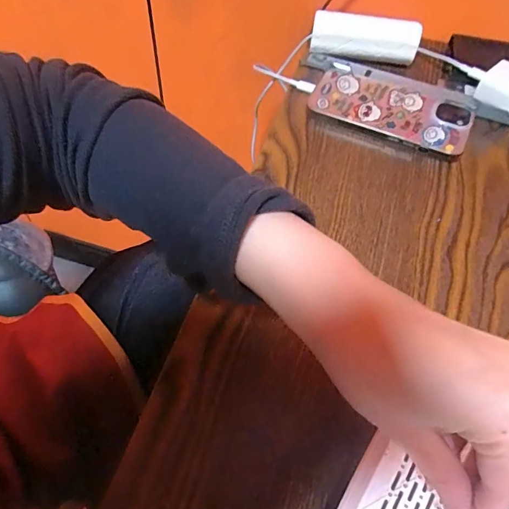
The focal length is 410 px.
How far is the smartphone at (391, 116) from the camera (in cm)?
38.6
